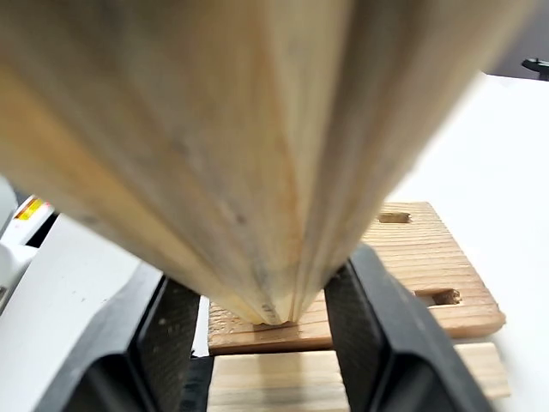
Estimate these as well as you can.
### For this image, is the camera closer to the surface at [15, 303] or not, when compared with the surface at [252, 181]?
Nope.

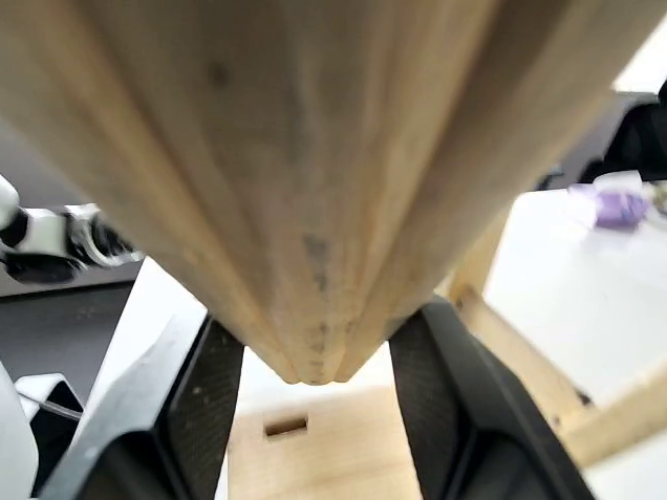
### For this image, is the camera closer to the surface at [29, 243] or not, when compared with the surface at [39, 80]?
Nope.

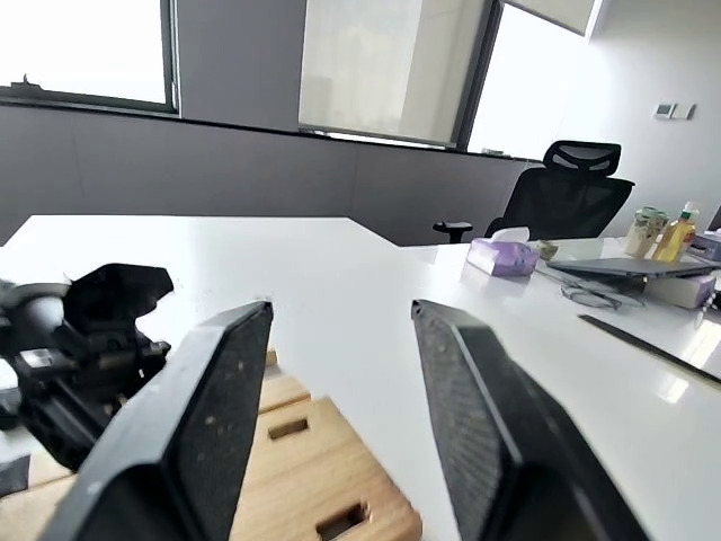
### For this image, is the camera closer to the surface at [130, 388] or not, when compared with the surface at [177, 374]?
Nope.

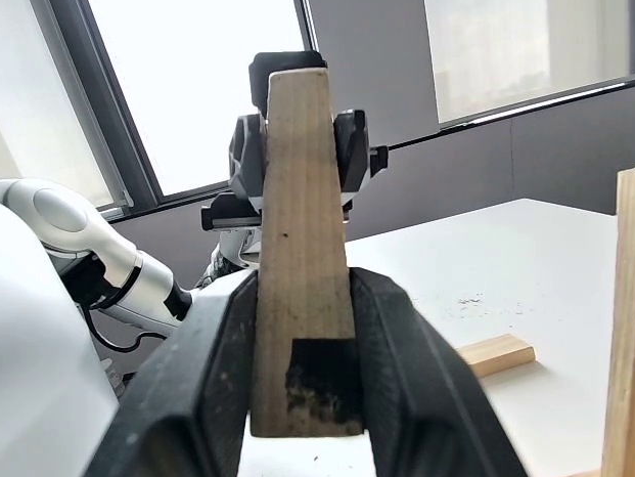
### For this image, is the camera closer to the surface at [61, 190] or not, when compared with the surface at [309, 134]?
Nope.

